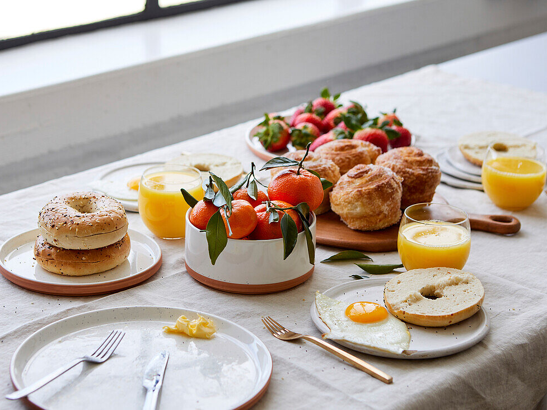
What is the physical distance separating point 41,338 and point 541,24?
5701 millimetres

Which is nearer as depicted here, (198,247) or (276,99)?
(198,247)

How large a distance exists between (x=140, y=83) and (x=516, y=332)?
7.67ft

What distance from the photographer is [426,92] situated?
2.31m

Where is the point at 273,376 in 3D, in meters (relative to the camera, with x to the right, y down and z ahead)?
(0.00, 0.24, 0.86)

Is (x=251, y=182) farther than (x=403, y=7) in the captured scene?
No

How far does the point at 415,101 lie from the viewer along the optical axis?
221cm

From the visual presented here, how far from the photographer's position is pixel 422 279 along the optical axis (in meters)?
1.05

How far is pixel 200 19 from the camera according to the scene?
3.68 meters

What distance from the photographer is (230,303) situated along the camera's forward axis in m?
1.05

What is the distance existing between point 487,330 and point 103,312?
23.8 inches

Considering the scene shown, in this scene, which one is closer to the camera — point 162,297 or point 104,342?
point 104,342

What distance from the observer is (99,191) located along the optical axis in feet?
4.82

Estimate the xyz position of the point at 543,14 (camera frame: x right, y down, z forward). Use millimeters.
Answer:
(2441, -1718, 5469)

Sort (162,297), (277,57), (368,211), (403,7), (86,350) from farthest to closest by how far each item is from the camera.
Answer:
(403,7), (277,57), (368,211), (162,297), (86,350)

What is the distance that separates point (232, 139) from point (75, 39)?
1.79 meters

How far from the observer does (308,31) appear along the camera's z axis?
11.8 ft

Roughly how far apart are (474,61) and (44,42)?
214 centimetres

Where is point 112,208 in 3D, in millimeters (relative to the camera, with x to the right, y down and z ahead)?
(-295, 7, 1122)

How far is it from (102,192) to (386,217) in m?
0.67

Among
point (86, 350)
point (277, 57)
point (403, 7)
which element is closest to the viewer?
point (86, 350)

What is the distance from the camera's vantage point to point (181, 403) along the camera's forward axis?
31.2 inches

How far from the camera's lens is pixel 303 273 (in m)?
1.11
